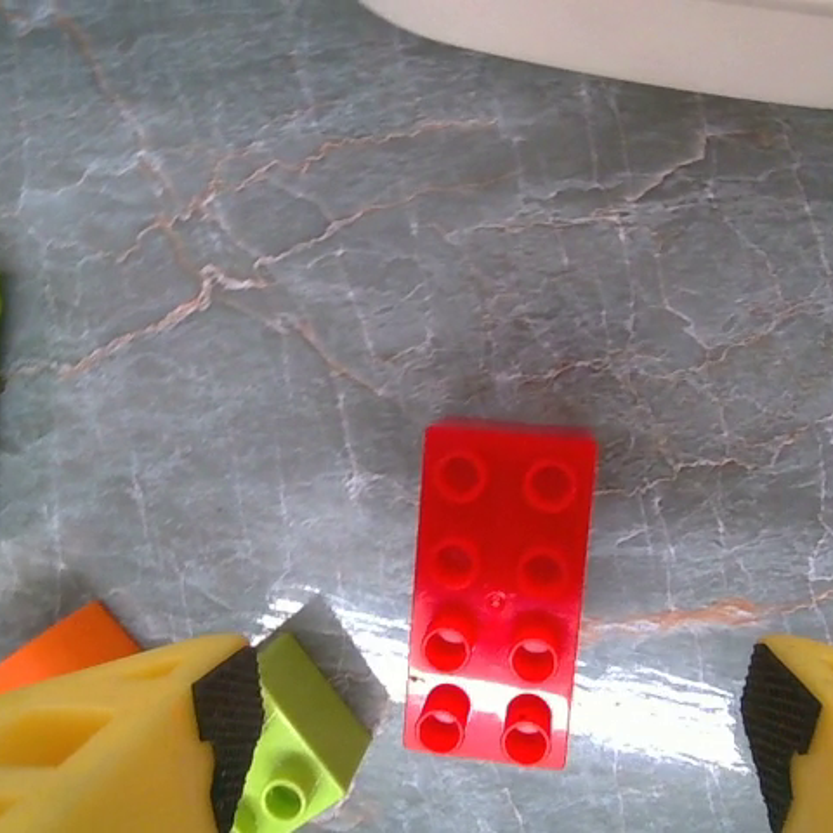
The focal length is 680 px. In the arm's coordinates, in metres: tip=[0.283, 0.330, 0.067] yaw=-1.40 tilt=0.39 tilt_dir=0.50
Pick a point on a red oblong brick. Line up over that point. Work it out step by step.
Red oblong brick: pixel (505, 589)
Spot straight below the gripper: (523, 588)
Offset right in the image ≈ -0.003 m
Offset up in the image ≈ 0.000 m
Image right, in the arm's axes = (cos(yaw), sin(yaw)) = (cos(-1.40), sin(-1.40)) = (0.170, -0.985)
Image up, in the arm's axes = (-sin(yaw), cos(yaw)) = (0.985, 0.170)
Move = offset right × image right + offset up × image up = -0.003 × (0.170, -0.985) + 0.000 × (0.985, 0.170) = (-0.001, 0.003) m
Goal = tip + move = (0.283, 0.330) + (-0.001, 0.003) = (0.282, 0.333) m
Distance to move = √((-0.001)² + 0.003²) = 0.003 m
Lined up before moving (within 0.02 m)? 0.003 < 0.02, so yes
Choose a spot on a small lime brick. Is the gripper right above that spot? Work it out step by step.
Small lime brick: pixel (292, 747)
Spot straight below the gripper: (523, 588)
Offset right in the image ≈ -0.045 m
Offset up in the image ≈ -0.034 m
Image right, in the arm's axes = (cos(yaw), sin(yaw)) = (cos(-1.40), sin(-1.40)) = (0.170, -0.985)
Image up, in the arm's axes = (-sin(yaw), cos(yaw)) = (0.985, 0.170)
Move = offset right × image right + offset up × image up = -0.045 × (0.170, -0.985) + (-0.034) × (0.985, 0.170) = (-0.041, 0.039) m
Goal = tip + move = (0.283, 0.330) + (-0.041, 0.039) = (0.242, 0.369) m
Distance to move = √((-0.041)² + 0.039²) = 0.057 m
Lined up (within 0.02 m)? 0.057 ≥ 0.02, so no
